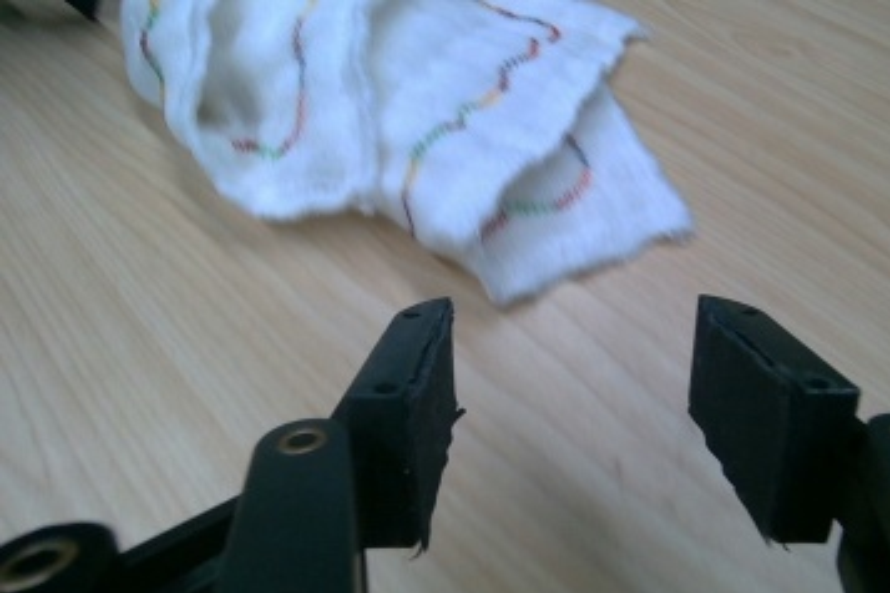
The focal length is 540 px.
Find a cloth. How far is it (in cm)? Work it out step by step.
Location: (425, 110)
Opposite edges: (190, 151), (646, 151)
Size in pixels = 646 - 190 = 456 px
Actual size ≈ 15.8 cm
Distance from the camera = focal length × actual size / size in pixels = 540 × 15.8 / 456 = 18.7 cm
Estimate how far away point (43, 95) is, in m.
0.208
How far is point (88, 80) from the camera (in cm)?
21.4
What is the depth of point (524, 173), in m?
0.193
